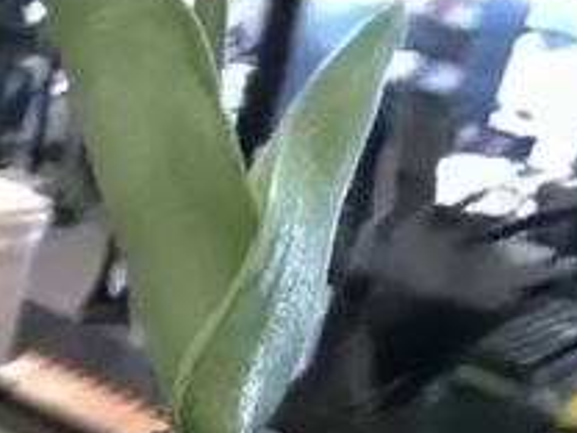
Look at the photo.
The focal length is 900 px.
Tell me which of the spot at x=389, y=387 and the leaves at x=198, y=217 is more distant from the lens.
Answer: spot at x=389, y=387
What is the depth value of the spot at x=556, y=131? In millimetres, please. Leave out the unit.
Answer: 3961
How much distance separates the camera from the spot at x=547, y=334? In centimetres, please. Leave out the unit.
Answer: 141.6
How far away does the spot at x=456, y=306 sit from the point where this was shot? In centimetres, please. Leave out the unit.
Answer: 42.4
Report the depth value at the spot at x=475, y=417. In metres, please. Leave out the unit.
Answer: 0.406
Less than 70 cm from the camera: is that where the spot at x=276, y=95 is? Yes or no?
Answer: no
